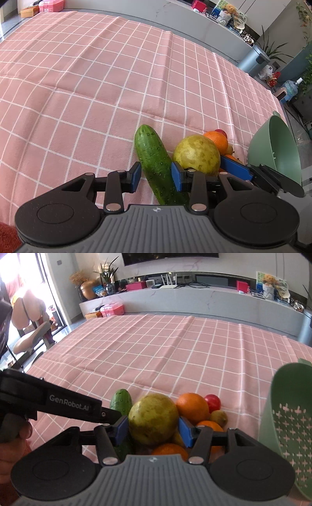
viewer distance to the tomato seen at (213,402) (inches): 7.6
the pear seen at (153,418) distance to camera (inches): 5.9
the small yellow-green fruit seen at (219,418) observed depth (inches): 6.8
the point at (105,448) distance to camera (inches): 2.6
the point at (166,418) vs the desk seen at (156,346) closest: point at (166,418)
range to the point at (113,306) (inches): 66.5
